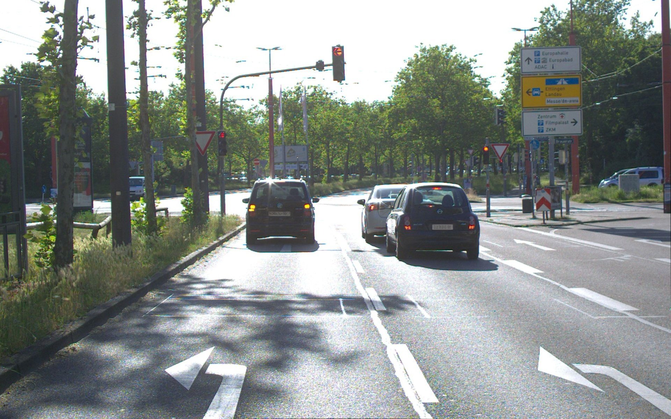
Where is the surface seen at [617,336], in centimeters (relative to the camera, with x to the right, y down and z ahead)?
(293, 134, 1235)

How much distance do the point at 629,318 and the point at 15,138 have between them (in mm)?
8296

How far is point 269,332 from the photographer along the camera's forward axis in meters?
12.5

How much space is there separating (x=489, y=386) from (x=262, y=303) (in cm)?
640

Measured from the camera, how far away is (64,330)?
11228 millimetres

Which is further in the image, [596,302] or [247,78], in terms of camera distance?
[247,78]

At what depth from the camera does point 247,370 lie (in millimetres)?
9893

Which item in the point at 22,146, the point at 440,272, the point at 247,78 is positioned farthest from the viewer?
the point at 247,78

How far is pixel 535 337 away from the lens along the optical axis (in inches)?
478

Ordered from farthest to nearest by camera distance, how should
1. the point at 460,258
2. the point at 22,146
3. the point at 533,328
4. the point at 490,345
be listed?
the point at 460,258 > the point at 22,146 > the point at 533,328 > the point at 490,345

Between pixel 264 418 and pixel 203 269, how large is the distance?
43.6 ft

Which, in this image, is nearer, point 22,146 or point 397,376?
point 397,376

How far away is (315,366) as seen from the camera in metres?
10.3

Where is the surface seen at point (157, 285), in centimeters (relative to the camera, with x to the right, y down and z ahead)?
(-237, 107, 1611)

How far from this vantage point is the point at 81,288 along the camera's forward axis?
40.6ft

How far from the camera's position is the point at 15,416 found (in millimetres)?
7961

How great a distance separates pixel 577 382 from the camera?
9.36m

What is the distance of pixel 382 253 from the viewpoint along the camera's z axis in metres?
26.4

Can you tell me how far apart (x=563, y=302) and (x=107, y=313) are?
20.6ft

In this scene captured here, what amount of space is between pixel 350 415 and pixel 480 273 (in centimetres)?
1264

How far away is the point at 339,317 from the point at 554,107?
31443mm

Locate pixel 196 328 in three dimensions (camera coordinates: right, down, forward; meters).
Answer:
(-1.45, 1.30, 12.75)

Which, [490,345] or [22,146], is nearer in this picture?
[490,345]
